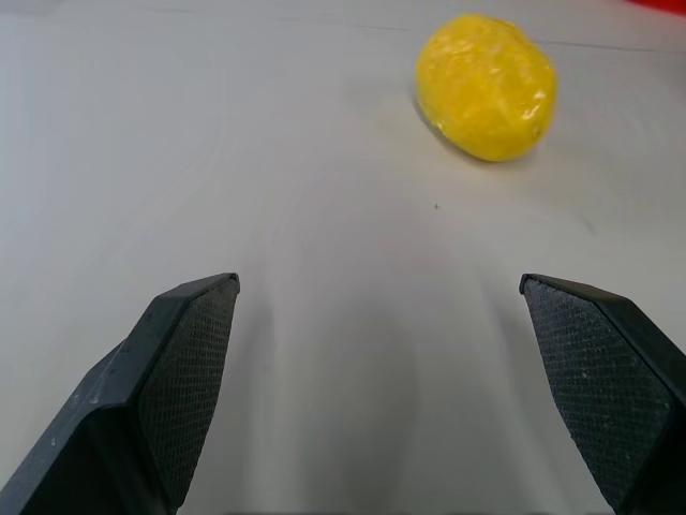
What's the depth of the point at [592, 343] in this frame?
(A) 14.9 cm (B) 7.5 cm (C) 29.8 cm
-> B
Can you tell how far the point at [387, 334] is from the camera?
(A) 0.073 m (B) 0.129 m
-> B
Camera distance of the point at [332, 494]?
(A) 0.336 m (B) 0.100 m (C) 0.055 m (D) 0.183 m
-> B
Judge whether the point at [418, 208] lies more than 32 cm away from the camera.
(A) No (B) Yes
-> A
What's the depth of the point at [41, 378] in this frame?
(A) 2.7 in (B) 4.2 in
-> B
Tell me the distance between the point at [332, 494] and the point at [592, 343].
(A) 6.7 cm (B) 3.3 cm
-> A
